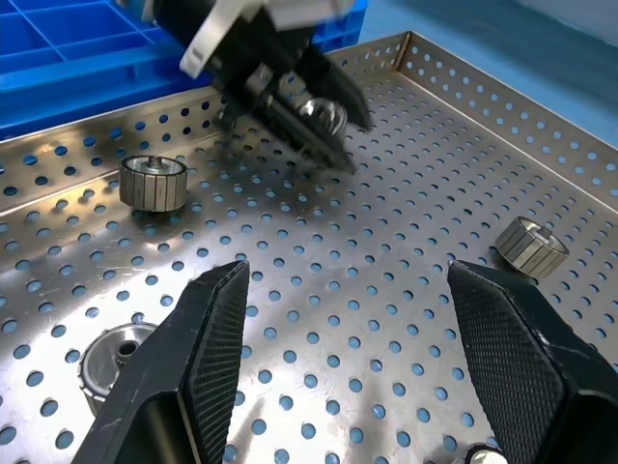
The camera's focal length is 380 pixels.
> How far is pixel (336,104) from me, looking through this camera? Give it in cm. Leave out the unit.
24.8
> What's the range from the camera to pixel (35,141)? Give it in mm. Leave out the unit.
194
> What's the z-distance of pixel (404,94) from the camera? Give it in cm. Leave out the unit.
34.1
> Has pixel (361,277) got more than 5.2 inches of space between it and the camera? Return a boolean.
True
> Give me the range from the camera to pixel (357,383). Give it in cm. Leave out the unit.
17.3
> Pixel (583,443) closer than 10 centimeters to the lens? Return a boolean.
True
